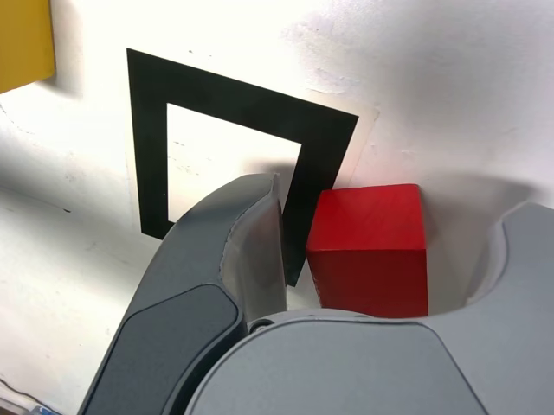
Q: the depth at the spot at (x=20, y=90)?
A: It's about 16.4 cm away.
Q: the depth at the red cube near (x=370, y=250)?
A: It's about 11.3 cm away.
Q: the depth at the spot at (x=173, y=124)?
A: It's about 15.2 cm away.
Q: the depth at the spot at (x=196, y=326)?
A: It's about 6.7 cm away.
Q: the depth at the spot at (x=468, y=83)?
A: It's about 11.1 cm away.
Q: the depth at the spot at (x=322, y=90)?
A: It's about 12.5 cm away.
